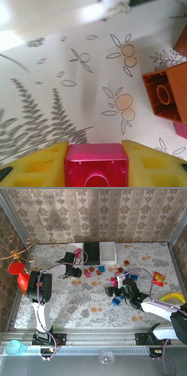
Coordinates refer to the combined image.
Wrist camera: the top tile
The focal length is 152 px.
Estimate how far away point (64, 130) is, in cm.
10.6
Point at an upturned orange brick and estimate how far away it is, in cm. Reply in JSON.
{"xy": [178, 93], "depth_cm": 8.0}
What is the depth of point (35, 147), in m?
0.104
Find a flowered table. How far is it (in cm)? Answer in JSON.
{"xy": [46, 97], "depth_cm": 10.4}
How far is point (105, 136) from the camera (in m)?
0.108
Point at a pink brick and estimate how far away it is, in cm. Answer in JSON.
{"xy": [96, 158], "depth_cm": 7.5}
